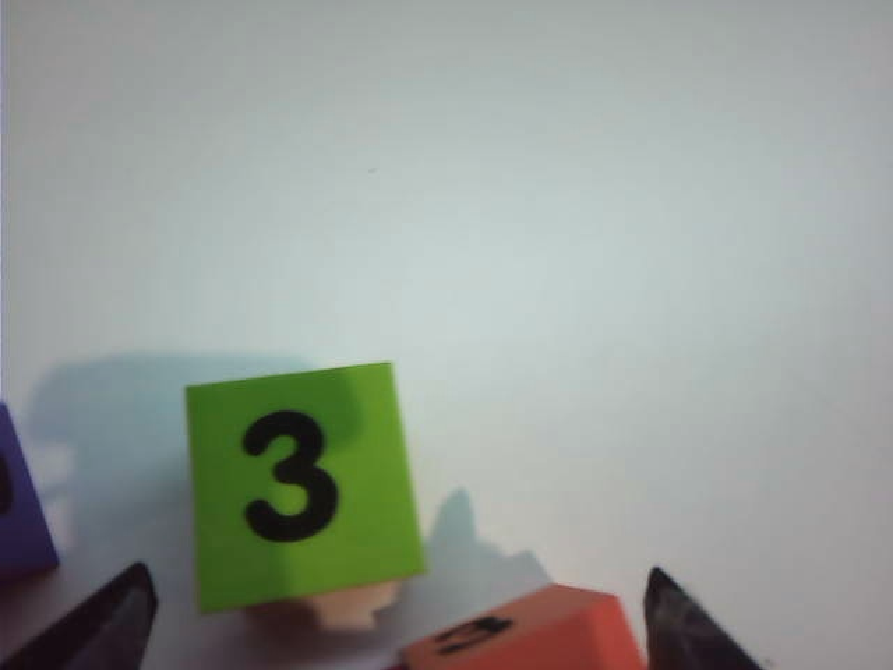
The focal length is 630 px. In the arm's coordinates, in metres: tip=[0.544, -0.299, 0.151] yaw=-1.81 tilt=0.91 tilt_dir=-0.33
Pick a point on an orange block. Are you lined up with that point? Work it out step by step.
Orange block: at (560, 627)
Where the gripper would land if lowered straight down: (383, 597)
Gap right in the picture ≈ 0.040 m
Gap up in the picture ≈ -0.006 m
Picture right, in the arm's axes = (cos(yaw), sin(yaw)) = (cos(-1.81), sin(-1.81)) = (-0.237, -0.972)
Picture up, in the arm's axes = (-sin(yaw), cos(yaw)) = (0.972, -0.237)
Move = gap right × picture right + gap up × picture up = 0.040 × (-0.237, -0.972) + (-0.006) × (0.972, -0.237) = (-0.015, -0.037) m
Target = tip + move = (0.544, -0.299) + (-0.015, -0.037) = (0.529, -0.336) m
Length of the move = √((-0.015)² + (-0.037)²) = 0.040 m
Lined up (within 0.02 m)? 0.040 ≥ 0.02, so no
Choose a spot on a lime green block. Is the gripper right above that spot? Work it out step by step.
Lime green block: at (304, 510)
Where the gripper would land if lowered straight down: (383, 597)
Gap right in the picture ≈ -0.020 m
Gap up in the picture ≈ 0.017 m
Picture right, in the arm's axes = (cos(yaw), sin(yaw)) = (cos(-1.81), sin(-1.81)) = (-0.237, -0.972)
Picture up, in the arm's axes = (-sin(yaw), cos(yaw)) = (0.972, -0.237)
Move = gap right × picture right + gap up × picture up = -0.020 × (-0.237, -0.972) + 0.017 × (0.972, -0.237) = (0.021, 0.015) m
Target = tip + move = (0.544, -0.299) + (0.021, 0.015) = (0.565, -0.284) m
Length of the move = √(0.021² + 0.015²) = 0.026 m
Lined up (within 0.02 m)? 0.026 ≥ 0.02, so no
